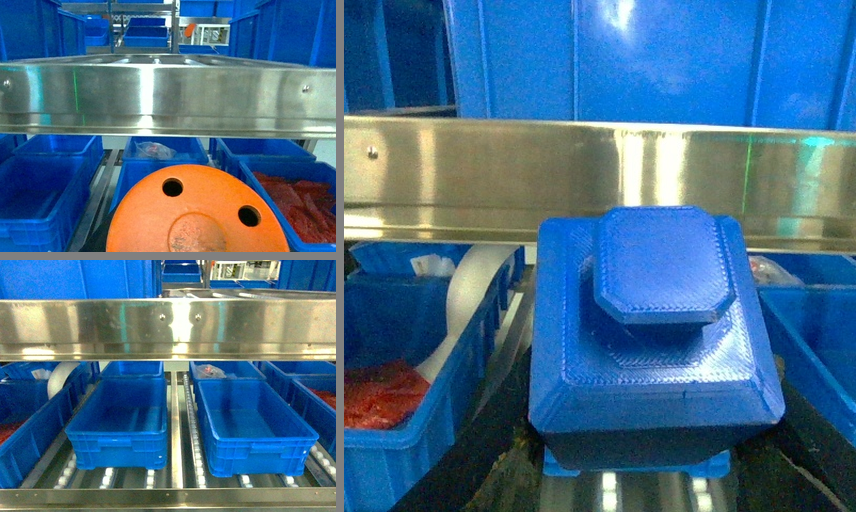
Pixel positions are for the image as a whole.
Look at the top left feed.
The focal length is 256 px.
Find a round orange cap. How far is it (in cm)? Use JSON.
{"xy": [197, 237], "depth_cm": 6.4}
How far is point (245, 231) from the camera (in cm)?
6.5
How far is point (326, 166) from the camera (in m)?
0.97
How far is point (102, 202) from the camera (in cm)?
102.4
